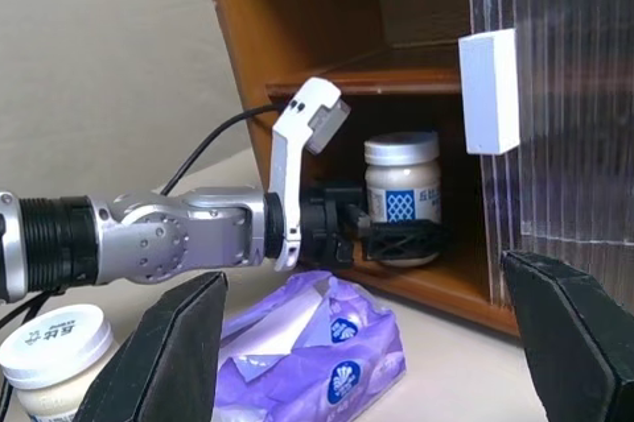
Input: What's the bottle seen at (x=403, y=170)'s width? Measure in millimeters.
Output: 55 mm
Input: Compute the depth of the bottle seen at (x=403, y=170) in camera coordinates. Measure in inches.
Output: 14.3 in
